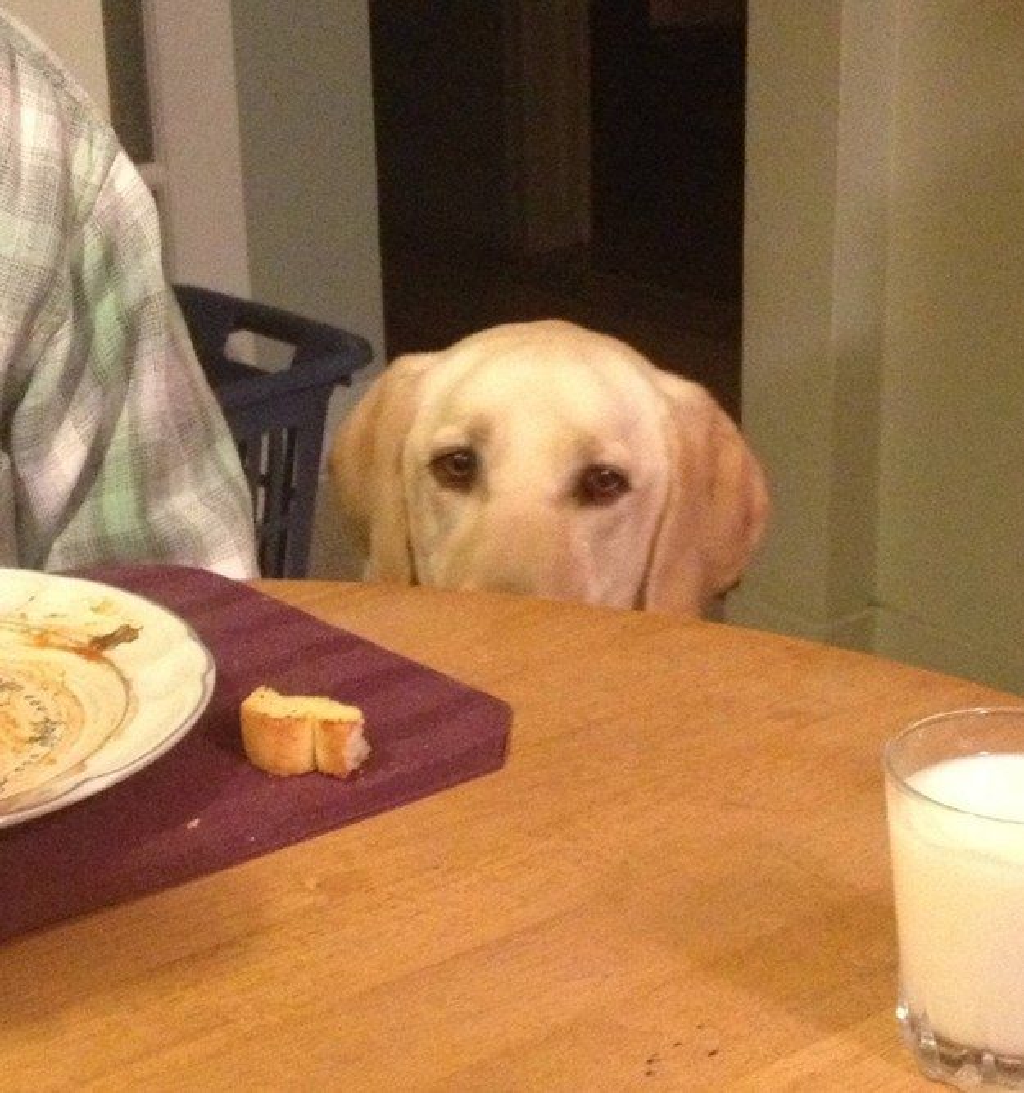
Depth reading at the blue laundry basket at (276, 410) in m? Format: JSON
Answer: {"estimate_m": 1.9}
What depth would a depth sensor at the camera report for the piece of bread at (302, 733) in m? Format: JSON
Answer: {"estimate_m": 1.0}
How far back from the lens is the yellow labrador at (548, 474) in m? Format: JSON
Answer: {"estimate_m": 1.5}
